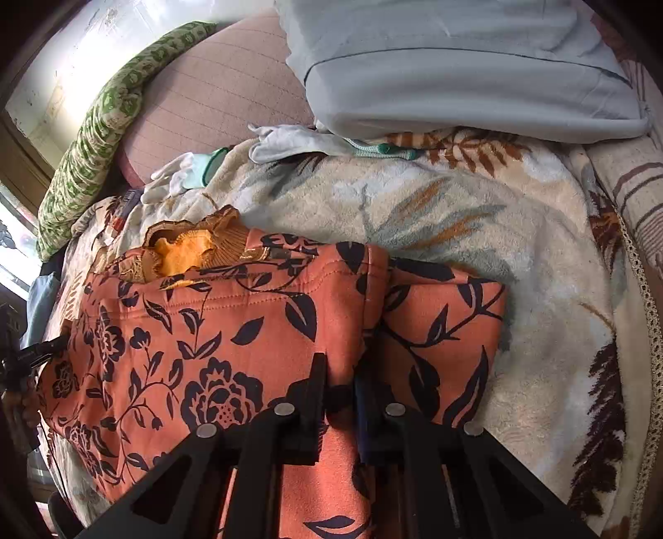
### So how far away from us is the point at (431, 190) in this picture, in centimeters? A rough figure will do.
17 centimeters from the camera.

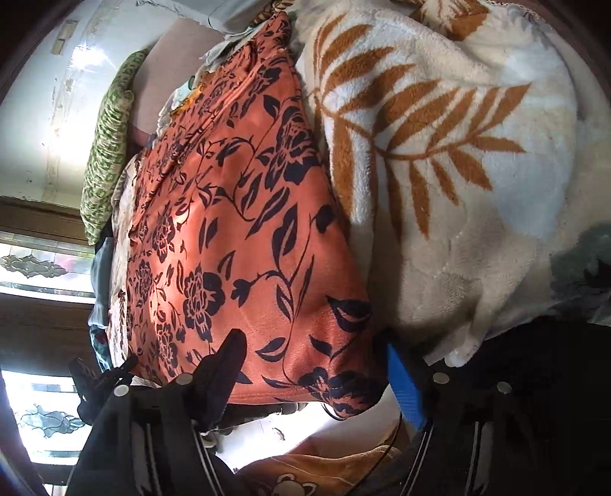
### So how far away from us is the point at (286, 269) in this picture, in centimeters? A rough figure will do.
13 centimeters from the camera.

